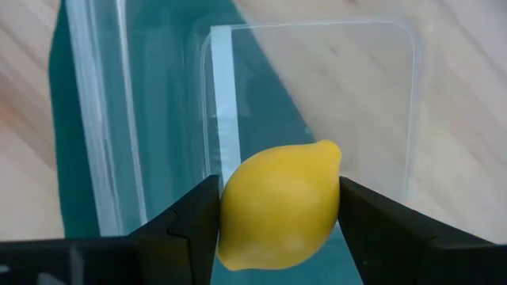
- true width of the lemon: 1.7 inches.
